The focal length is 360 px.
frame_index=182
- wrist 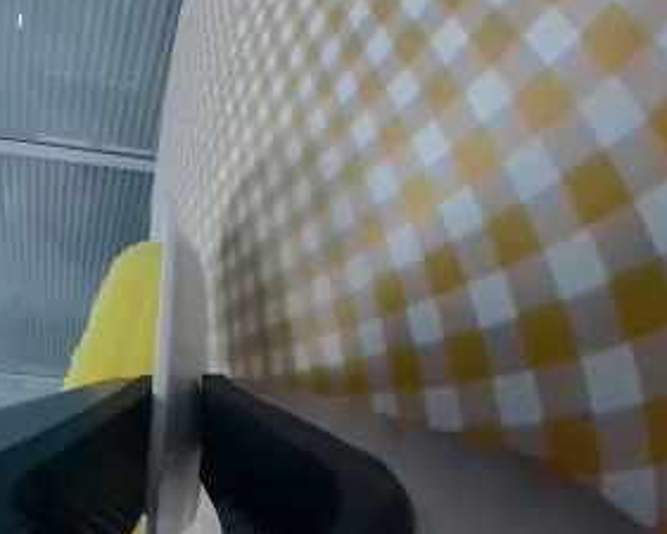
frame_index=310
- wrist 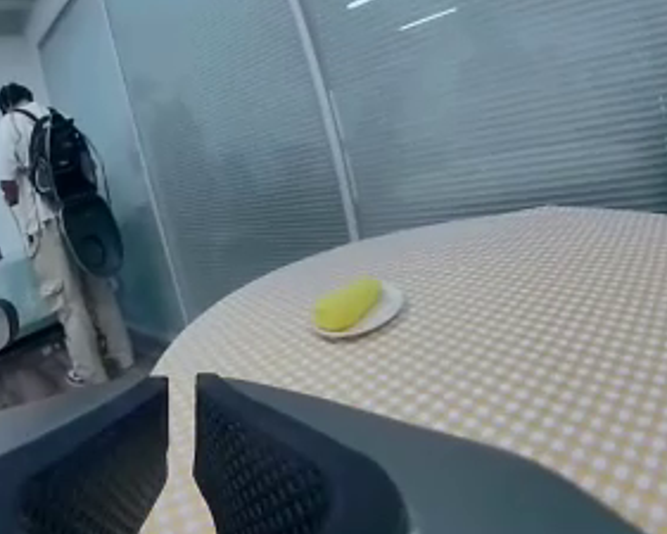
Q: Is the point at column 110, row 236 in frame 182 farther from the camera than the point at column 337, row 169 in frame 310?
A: No.
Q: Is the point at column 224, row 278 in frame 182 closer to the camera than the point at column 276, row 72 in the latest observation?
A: Yes.
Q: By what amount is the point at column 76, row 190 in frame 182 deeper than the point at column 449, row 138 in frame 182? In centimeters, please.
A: 55.1 centimeters.
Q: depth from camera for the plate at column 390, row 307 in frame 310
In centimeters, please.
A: 58.9 centimeters.
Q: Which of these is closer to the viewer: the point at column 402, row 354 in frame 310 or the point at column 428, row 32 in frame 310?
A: The point at column 402, row 354 in frame 310.
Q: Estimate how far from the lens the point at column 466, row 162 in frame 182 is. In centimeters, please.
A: 9.2 centimeters.
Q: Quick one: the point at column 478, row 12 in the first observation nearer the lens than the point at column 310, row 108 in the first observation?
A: Yes.
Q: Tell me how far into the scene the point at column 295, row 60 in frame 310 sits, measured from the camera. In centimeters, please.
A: 109.3 centimeters.
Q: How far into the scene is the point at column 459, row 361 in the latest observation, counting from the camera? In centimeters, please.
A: 44.2 centimeters.
